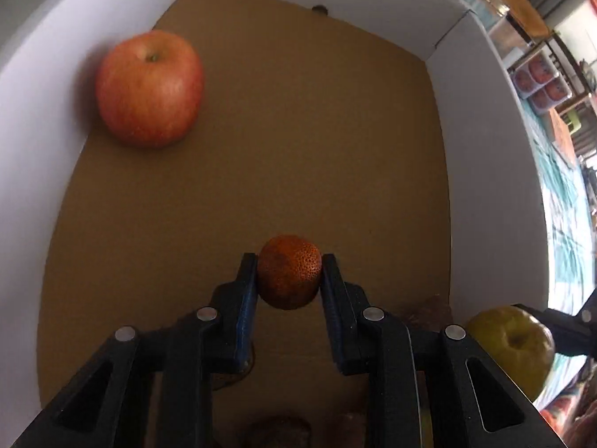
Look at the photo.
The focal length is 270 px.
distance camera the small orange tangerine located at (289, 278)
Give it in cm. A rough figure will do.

Approximately 9 cm.

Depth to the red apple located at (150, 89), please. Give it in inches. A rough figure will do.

Approximately 4 in.

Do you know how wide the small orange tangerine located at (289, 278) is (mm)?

Approximately 24 mm.

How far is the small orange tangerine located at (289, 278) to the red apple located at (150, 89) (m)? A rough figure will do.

Approximately 0.10 m.

